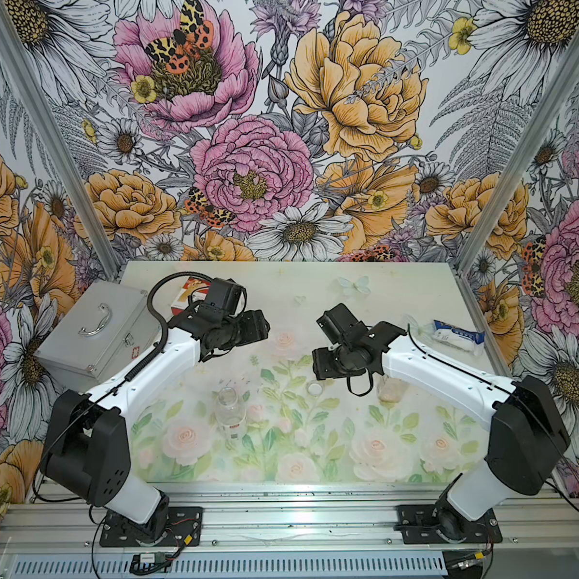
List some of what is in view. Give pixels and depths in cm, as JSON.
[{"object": "blue white bandage packet", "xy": [441, 330], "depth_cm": 104.1}]
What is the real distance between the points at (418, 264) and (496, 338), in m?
0.342
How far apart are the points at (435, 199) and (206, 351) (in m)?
0.843
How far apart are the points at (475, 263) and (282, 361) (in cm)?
74.2
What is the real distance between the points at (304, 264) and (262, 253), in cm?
15.2
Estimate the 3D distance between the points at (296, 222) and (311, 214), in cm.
5.4
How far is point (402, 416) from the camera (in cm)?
91.3
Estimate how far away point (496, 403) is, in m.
0.463
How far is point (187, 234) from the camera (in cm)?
117.7
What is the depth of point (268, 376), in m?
0.980
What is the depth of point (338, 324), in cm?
67.6
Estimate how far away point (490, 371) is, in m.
1.009
